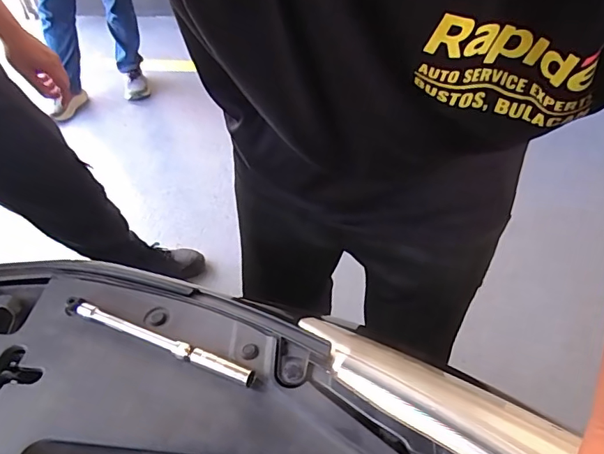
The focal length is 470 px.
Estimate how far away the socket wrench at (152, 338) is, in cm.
51.6
